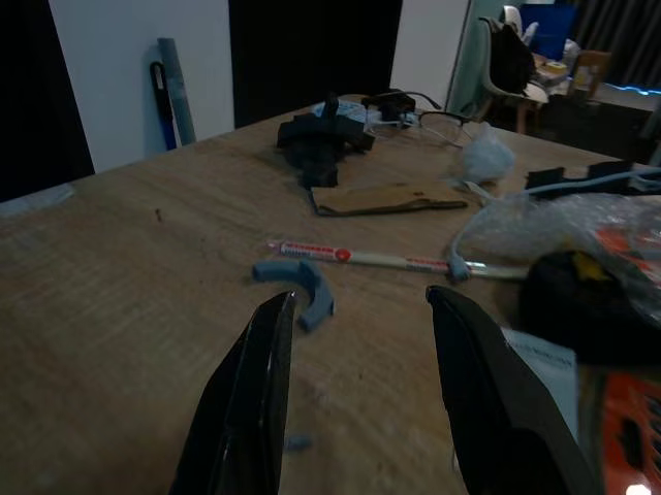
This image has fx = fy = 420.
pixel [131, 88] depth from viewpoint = 0.745m
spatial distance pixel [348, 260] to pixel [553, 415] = 0.239m
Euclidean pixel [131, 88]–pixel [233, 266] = 0.611m
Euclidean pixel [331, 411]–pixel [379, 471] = 0.034m
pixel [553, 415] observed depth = 0.068m
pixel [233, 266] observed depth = 0.288m
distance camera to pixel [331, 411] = 0.199m
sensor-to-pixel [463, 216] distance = 0.382m
